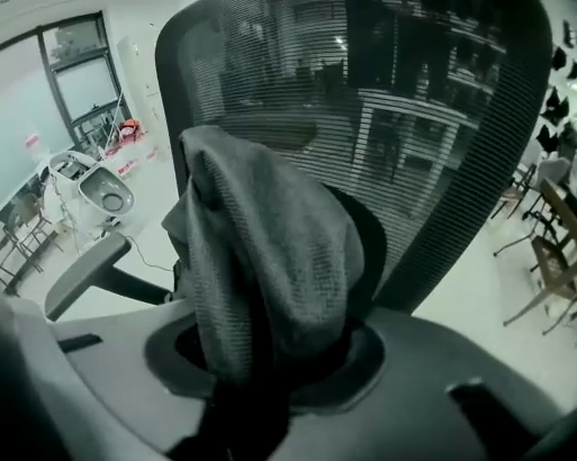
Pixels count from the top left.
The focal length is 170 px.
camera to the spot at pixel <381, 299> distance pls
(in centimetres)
22.9
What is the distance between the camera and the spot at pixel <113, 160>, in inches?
52.4
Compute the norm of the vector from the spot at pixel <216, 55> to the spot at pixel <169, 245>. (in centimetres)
122.9
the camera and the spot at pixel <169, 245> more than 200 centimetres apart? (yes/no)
no
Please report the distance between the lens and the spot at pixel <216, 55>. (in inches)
5.7
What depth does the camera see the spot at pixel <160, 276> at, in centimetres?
90.2
